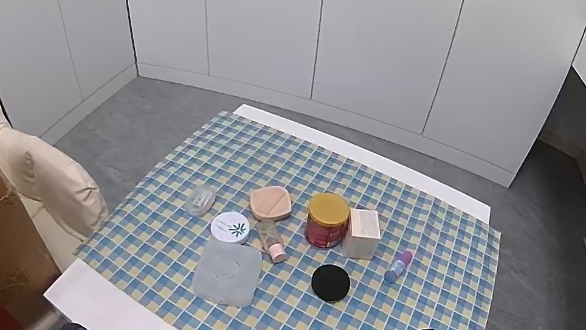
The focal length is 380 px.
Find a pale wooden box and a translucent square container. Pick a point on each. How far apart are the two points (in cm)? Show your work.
Pale wooden box: pixel (361, 234), depth: about 48.6 cm
Translucent square container: pixel (227, 275), depth: about 47.5 cm
Gap across the image: about 18.7 cm
Depth gap = 48.6 - 47.5 = 1.1 cm
Total distance = sqrt(gap across the image^2 + depth gap^2) = sqrt(18.7^2 + 1.1^2) = 18.7 cm
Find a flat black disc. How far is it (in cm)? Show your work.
Position in the image: (330, 283)
Edge pixels: (312, 274), (348, 292)
Size in pixels = sqrt((348 - 312)^2 + (292 - 274)^2) = 40 px
Real size: about 5.5 cm
Depth = focal length * real size / size in pixels = 380 * 5.5 / 40 = 52.2 cm
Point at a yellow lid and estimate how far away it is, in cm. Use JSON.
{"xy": [327, 220], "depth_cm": 49.0}
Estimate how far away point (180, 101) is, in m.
1.58
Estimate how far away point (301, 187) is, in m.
0.61
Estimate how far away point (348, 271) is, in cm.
50.9
